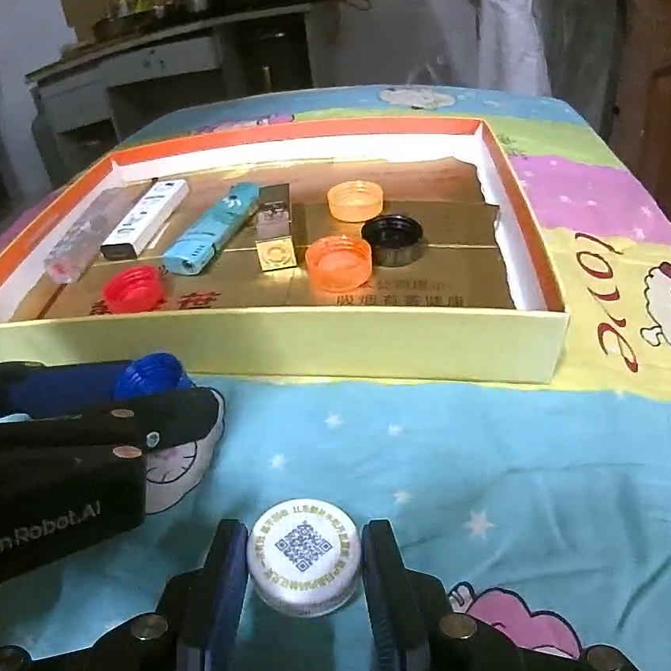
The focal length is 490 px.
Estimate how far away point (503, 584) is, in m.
0.12
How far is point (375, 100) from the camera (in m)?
0.46
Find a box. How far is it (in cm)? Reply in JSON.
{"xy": [397, 339], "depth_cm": 16.4}
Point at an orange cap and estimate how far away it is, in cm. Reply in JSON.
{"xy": [341, 264], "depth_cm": 22.0}
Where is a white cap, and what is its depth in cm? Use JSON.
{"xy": [306, 545], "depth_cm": 11.9}
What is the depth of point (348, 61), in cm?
168.6
